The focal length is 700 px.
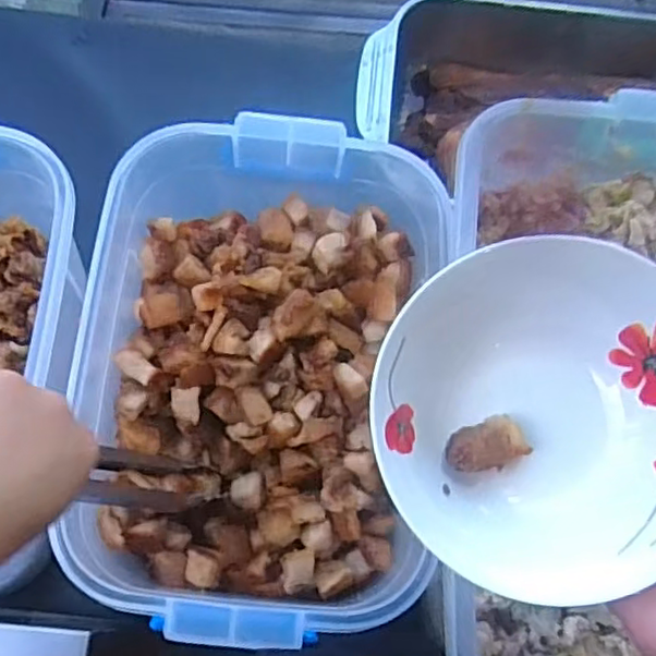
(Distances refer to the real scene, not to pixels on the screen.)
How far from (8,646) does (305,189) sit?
38.2cm

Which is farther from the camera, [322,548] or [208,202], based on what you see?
[208,202]

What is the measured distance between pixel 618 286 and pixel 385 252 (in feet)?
0.83

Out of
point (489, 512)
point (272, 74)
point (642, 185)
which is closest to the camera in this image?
point (489, 512)

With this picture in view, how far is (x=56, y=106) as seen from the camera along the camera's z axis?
76.4cm

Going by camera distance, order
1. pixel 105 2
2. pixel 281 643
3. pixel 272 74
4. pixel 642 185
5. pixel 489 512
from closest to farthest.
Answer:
pixel 489 512 < pixel 281 643 < pixel 642 185 < pixel 272 74 < pixel 105 2

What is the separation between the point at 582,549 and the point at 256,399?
272 millimetres

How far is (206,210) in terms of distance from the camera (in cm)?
58.1

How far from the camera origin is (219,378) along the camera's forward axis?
510 mm

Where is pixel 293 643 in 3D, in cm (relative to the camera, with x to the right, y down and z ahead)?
(-2.0, 18.2, 39.0)

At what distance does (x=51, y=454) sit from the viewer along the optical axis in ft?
0.86

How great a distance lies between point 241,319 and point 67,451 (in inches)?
10.34

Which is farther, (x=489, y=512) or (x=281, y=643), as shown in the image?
(x=281, y=643)

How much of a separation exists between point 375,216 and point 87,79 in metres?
0.40

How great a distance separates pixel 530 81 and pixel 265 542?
0.54m

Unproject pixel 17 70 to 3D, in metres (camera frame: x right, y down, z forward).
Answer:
(-0.333, -0.274, 0.759)

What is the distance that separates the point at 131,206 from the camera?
0.50m

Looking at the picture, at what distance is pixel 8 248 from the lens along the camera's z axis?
56.5 centimetres

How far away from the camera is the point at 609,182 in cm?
55.1

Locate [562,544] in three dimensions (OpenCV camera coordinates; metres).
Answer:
(0.099, 0.092, 0.297)

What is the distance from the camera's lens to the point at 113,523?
1.559ft

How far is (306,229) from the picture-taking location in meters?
0.56

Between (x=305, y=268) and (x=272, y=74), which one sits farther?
(x=272, y=74)
